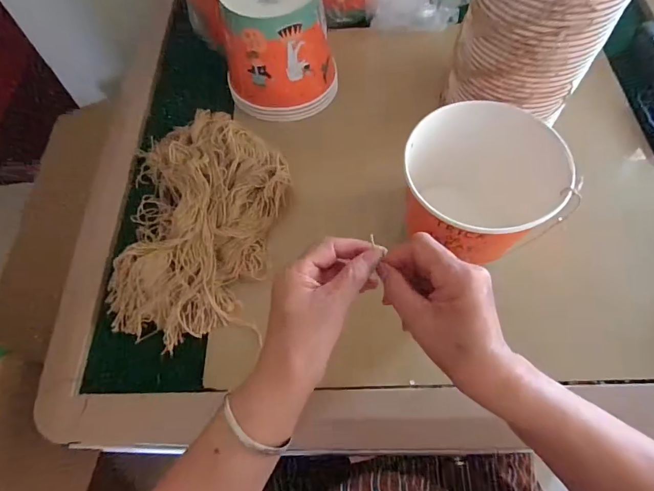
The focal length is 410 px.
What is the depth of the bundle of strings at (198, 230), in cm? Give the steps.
Edges: (237, 121), (164, 352)
Actual size: about 29.7 cm
Size in the image = sqrt((237 - 164)^2 + (352 - 121)^2) = 242 px
Distance from the camera = focal length * actual size / size in the image = 410 * 29.7 / 242 = 50.3 cm
